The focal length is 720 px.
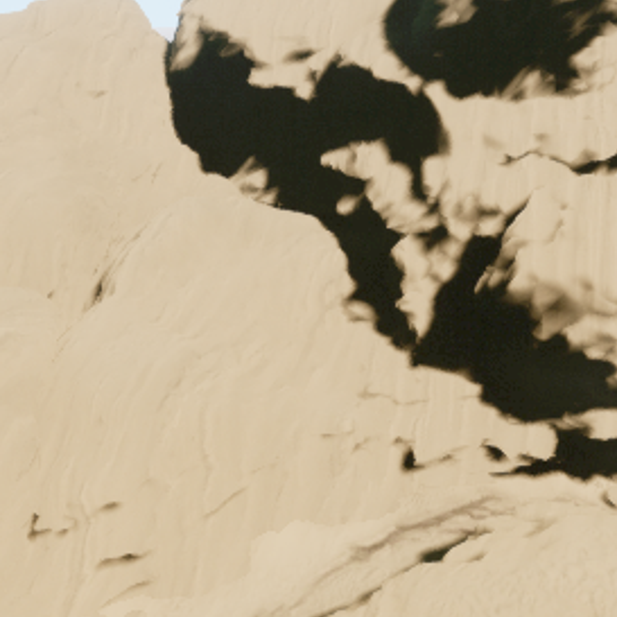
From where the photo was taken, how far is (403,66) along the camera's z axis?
4163cm

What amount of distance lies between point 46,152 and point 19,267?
9344mm

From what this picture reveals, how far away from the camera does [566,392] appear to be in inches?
1614

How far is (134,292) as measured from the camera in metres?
40.9

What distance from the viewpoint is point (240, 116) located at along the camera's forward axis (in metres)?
51.9

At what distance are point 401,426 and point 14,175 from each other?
2717cm

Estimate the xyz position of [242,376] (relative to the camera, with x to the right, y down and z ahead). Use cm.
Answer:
(-357, 320, 3911)

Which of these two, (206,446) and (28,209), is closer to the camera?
(206,446)

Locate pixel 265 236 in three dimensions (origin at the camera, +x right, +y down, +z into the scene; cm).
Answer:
(-285, -490, 4585)

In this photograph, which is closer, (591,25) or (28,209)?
(591,25)

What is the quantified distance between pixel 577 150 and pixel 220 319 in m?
21.1

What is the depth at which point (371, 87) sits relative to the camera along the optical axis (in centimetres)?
4342

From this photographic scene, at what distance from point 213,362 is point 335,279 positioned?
33.5ft

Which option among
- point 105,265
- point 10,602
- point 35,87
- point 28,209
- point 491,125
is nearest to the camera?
point 10,602

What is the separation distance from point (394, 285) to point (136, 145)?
22.4m

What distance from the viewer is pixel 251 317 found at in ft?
138

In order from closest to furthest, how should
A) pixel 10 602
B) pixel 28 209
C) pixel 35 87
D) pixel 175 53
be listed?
pixel 10 602, pixel 28 209, pixel 35 87, pixel 175 53

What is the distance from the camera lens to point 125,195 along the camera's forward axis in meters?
49.3

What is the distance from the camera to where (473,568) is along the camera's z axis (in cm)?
2885

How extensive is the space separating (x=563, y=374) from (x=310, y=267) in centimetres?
1525

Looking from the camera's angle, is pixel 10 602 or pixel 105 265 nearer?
pixel 10 602

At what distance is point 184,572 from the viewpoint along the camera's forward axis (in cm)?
3667

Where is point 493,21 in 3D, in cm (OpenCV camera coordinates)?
(1014, -1591, 3808)
